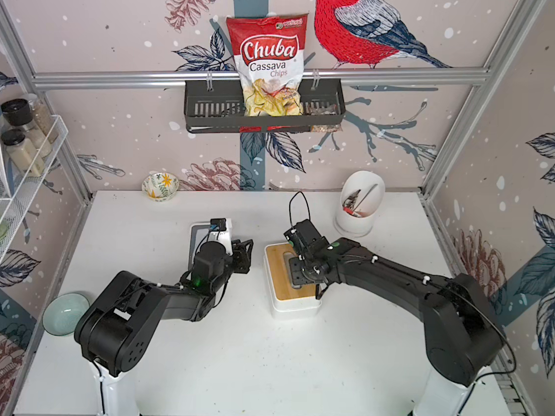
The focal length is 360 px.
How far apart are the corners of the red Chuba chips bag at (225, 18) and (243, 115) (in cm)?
21.6
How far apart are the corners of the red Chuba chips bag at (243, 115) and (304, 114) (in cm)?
15.0
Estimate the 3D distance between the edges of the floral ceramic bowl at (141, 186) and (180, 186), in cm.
12.9
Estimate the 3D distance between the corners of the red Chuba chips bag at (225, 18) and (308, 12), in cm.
18.5
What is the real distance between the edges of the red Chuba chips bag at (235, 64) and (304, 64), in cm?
16.1
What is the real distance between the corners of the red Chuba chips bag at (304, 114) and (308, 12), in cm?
22.1
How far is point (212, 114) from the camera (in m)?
0.942
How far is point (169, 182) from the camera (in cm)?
122.2
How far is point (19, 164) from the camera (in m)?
0.787
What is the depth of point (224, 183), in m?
1.251
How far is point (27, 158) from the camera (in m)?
0.783
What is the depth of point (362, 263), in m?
0.614
